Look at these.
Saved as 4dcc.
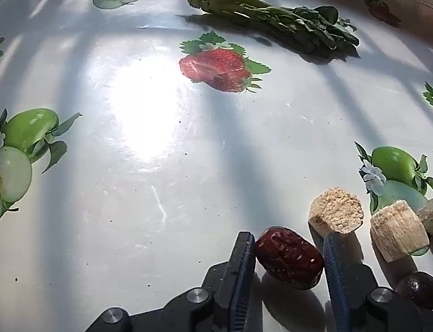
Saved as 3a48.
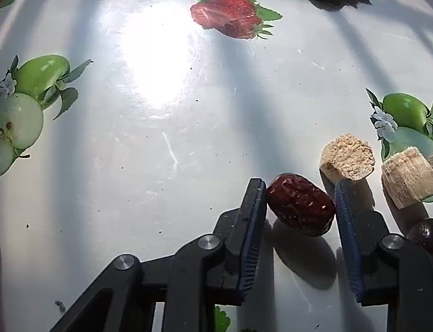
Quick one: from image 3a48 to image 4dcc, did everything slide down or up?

Down

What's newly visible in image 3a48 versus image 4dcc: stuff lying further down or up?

Down

